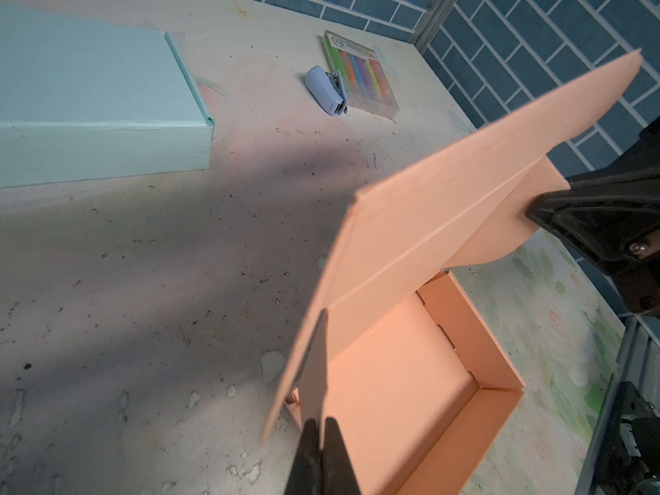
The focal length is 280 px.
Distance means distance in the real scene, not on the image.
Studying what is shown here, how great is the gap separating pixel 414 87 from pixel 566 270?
43.6 centimetres

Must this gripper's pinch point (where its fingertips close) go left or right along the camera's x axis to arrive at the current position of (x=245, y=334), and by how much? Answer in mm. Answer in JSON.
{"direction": "left", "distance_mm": 58}

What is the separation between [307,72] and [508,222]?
0.358 meters

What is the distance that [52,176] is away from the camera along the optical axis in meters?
0.185

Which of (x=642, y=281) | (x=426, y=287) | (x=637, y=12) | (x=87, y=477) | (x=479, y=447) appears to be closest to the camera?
(x=87, y=477)

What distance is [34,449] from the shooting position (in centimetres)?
12.5

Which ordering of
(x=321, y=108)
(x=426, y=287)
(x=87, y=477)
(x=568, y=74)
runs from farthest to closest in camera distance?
(x=568, y=74) > (x=321, y=108) > (x=426, y=287) > (x=87, y=477)

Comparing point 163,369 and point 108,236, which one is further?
point 108,236

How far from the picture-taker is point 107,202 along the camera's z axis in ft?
0.657

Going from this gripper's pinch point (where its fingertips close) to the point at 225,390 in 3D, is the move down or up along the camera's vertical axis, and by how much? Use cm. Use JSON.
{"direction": "down", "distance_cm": 3.1}

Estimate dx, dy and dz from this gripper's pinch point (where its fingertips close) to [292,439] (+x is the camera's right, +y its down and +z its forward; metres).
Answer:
(-0.021, 0.065, 0.091)

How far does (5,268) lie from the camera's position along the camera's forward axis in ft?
0.509

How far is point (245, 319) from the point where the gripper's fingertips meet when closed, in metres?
0.131

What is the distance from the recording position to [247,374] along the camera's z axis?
187 mm

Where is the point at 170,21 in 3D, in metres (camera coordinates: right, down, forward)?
(-0.183, -0.241, 0.333)

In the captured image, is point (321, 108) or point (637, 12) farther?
point (637, 12)

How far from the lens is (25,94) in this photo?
16.8 cm

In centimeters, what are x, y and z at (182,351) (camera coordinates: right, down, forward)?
(-9.8, 6.5, 17.6)

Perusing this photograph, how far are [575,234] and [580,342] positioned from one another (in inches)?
14.66

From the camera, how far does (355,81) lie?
17.47 inches

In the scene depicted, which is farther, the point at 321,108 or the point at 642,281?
the point at 321,108

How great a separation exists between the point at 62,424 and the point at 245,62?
38.0 cm

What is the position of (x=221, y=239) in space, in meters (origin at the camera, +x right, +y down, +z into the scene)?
(-0.091, -0.005, 0.229)

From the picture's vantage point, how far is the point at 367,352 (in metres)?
0.234

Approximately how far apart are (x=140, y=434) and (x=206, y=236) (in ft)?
0.432

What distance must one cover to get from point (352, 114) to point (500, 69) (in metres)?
0.454

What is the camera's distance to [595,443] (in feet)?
1.090
